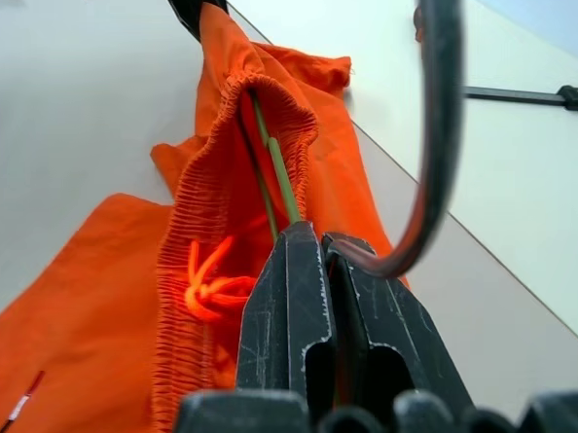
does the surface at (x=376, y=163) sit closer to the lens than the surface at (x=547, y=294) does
No.
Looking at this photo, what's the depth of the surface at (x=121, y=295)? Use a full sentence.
Measured from the camera, the surface at (x=121, y=295) is 23.1 centimetres away.
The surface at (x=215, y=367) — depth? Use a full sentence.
The surface at (x=215, y=367) sits 13.4 centimetres from the camera.
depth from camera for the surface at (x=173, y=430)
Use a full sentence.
The surface at (x=173, y=430) is at a depth of 4.6 centimetres.
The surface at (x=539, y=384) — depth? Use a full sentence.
The range from the camera to the surface at (x=539, y=384) is 23.6 centimetres.
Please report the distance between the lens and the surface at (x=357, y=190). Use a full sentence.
The surface at (x=357, y=190) appears at a camera distance of 28.9 centimetres.
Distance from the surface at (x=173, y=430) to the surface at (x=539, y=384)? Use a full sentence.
The surface at (x=539, y=384) and the surface at (x=173, y=430) sit about 26.6 centimetres from each other.
